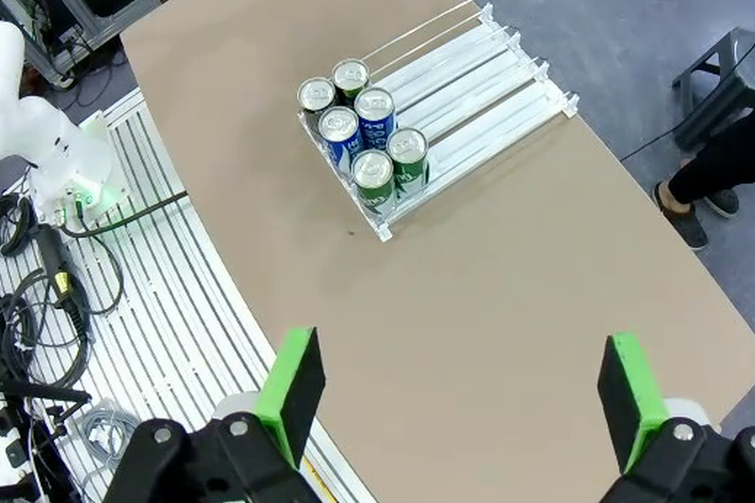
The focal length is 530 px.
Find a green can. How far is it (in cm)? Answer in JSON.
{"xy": [373, 175], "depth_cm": 64.1}
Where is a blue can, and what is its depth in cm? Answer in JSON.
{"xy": [373, 104], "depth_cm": 67.0}
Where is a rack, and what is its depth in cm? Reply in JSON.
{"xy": [477, 92], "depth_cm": 84.2}
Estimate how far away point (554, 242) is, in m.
0.764
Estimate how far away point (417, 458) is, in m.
0.655
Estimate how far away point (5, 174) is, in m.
1.651
